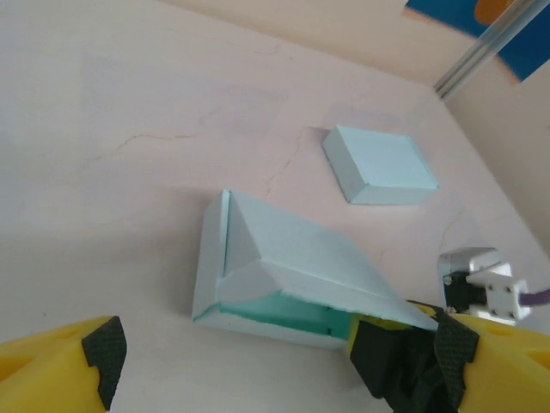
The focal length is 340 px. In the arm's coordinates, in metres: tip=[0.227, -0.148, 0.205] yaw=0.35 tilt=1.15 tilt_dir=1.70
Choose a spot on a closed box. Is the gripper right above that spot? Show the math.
Closed box: at (378, 163)
Where the gripper would land: (161, 409)
Gap right in the image ≈ 0.222 m
Gap up in the image ≈ 0.291 m
Image right, in the arm's axes = (cos(yaw), sin(yaw)) = (cos(0.35), sin(0.35)) = (0.939, 0.343)
Image up, in the arm's axes = (-sin(yaw), cos(yaw)) = (-0.343, 0.939)
Move = gap right × image right + gap up × image up = 0.222 × (0.939, 0.343) + 0.291 × (-0.343, 0.939) = (0.109, 0.349) m
Goal = tip + move = (0.227, -0.148) + (0.109, 0.349) = (0.336, 0.201) m
Length of the move = √(0.109² + 0.349²) = 0.366 m
Lined up (within 0.02 m)? 0.366 ≥ 0.02, so no
